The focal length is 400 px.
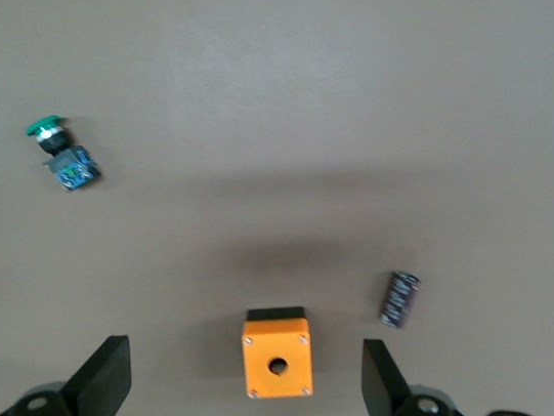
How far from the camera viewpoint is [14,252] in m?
0.47

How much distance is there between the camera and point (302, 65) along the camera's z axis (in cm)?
42.3

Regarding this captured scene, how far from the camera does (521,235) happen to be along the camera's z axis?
469 mm

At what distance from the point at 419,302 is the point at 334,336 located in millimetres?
113

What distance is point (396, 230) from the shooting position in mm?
466

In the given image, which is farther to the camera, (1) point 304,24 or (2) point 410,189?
(2) point 410,189

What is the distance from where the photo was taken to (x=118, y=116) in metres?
0.43

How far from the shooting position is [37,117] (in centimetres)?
43.5

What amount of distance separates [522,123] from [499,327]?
0.824 ft

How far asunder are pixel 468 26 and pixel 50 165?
0.47 m

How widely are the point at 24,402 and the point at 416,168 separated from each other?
1.386 feet

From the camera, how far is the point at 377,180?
1.486 ft

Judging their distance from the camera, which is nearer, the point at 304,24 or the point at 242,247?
the point at 304,24

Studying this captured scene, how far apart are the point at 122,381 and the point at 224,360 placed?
38.3 centimetres

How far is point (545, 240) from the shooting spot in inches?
18.51

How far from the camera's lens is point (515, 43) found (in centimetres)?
41.9

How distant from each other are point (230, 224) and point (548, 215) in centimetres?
37.4

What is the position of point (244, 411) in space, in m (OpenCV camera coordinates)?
(-0.043, 0.269, 0.523)

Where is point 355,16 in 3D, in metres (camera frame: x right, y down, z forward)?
(0.083, -0.201, 0.412)

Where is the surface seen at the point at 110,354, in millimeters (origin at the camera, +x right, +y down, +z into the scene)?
(-56, 49, 133)
